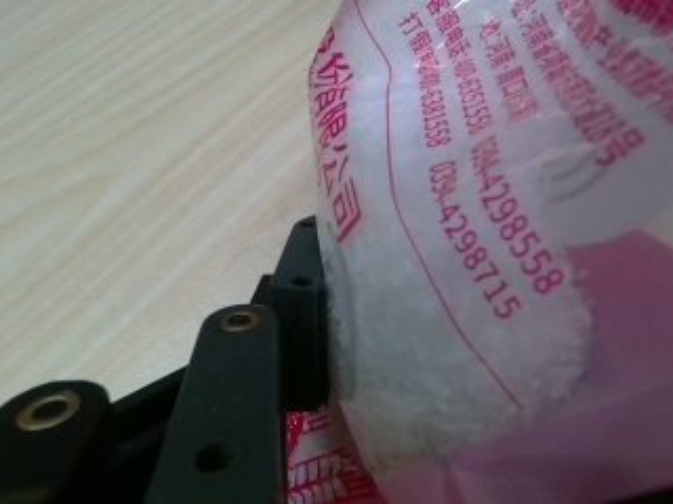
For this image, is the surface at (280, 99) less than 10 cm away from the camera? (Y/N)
N

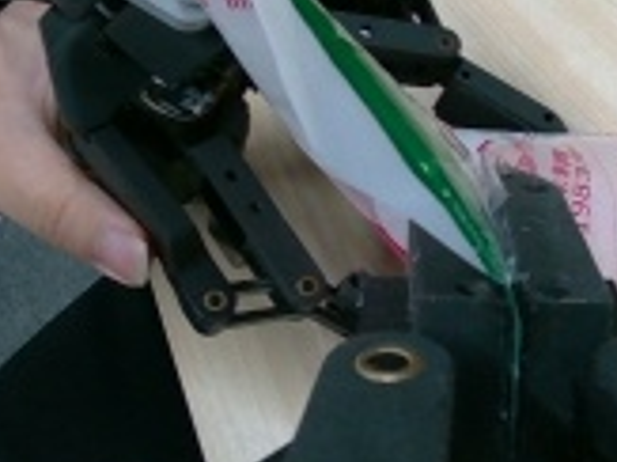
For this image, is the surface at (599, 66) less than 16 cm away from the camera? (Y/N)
N

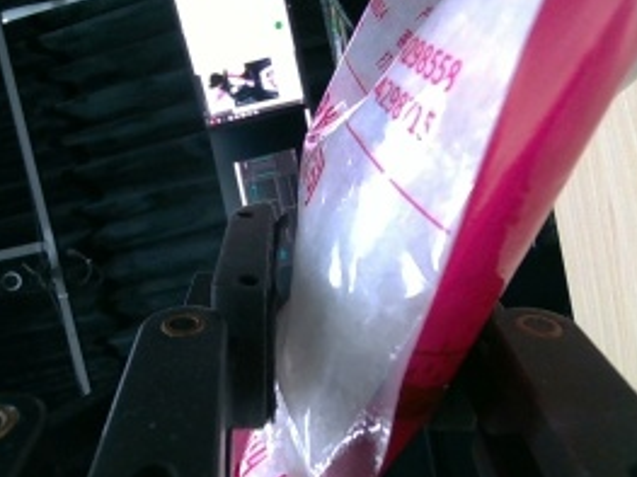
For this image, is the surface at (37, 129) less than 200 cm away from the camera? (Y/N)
N

